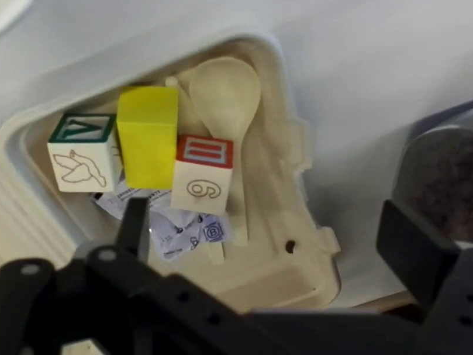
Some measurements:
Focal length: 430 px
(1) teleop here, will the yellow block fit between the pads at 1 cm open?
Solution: no
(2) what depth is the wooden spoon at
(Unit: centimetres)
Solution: Measured from the camera, the wooden spoon is 22.5 cm away.
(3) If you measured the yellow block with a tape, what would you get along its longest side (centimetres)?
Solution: The object referred to as the yellow block is roughly 5.6 cm long.
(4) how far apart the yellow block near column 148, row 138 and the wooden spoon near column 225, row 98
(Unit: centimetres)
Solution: The distance of the yellow block from the wooden spoon is about 4.6 cm.
